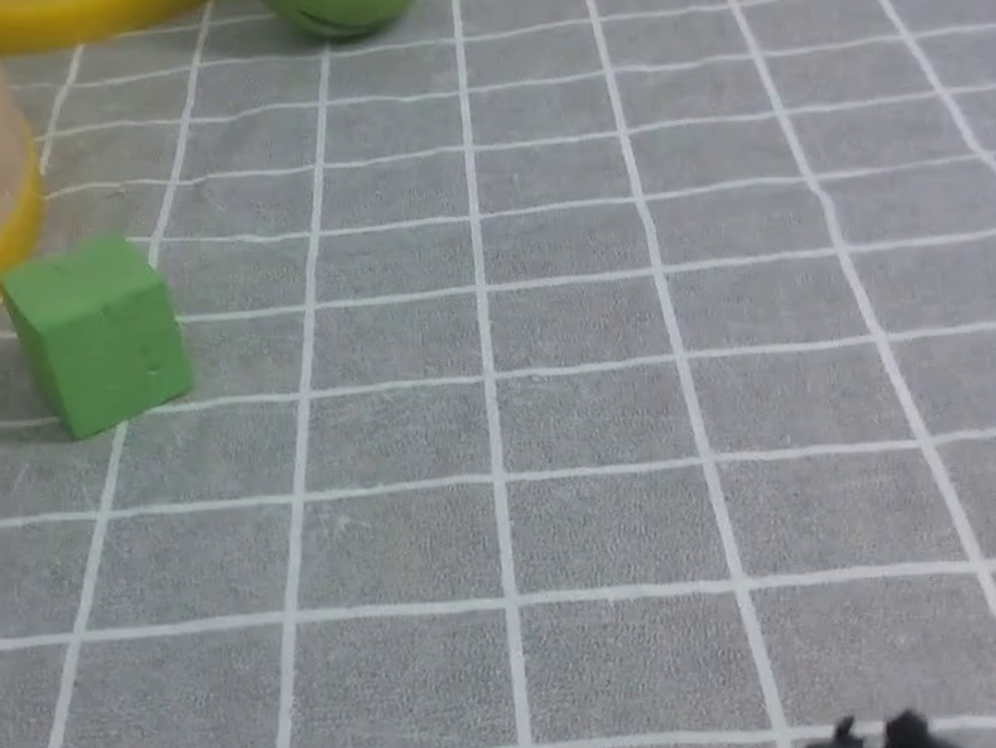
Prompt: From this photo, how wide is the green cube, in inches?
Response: 1.5

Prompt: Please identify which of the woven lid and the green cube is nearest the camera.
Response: green cube

